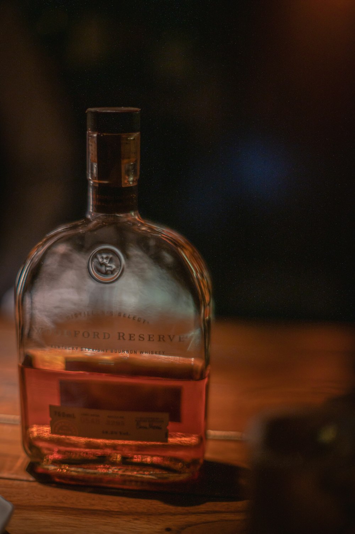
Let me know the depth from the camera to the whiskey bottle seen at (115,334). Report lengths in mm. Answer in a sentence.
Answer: From where the picture was taken, the whiskey bottle seen at (115,334) is about 505 mm away.
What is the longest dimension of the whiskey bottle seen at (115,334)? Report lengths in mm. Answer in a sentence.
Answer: Physically, the whiskey bottle seen at (115,334) is about 237 mm in length.
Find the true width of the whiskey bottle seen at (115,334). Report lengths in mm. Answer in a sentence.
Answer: The width across the whiskey bottle seen at (115,334) works out to 119 mm.
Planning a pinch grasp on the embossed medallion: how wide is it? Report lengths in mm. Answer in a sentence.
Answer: A grasp on the embossed medallion requires a jaw opening of about 24 mm.
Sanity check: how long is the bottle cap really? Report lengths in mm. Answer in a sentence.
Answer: Measured along its longest side, the bottle cap is about 31 mm.
